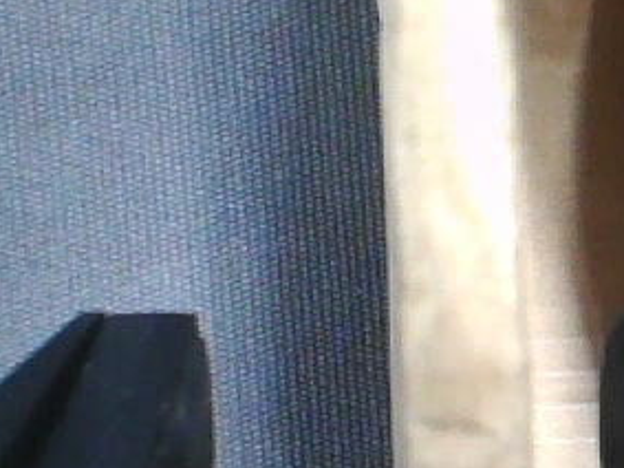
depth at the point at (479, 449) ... 83 mm.
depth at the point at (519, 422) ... 83 mm.
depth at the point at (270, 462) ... 265 mm.
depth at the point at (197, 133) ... 258 mm.
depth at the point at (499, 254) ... 78 mm.
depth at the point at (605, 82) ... 247 mm.
